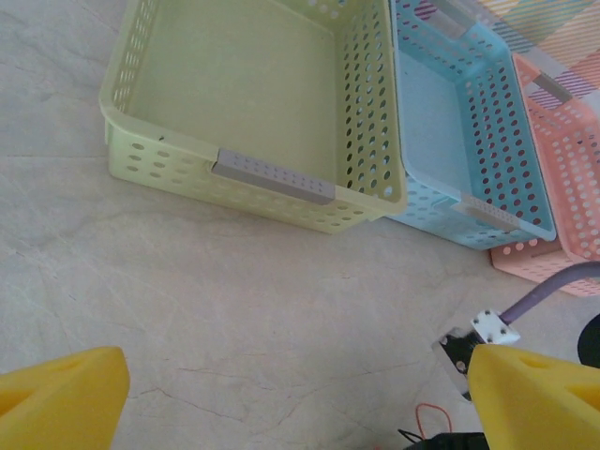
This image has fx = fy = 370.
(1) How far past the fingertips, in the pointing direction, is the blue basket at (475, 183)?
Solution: About 37.1 centimetres
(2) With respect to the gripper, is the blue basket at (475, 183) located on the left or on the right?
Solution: Right
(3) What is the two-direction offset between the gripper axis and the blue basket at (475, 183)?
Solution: 22.9 centimetres to the right, then 8.2 centimetres down
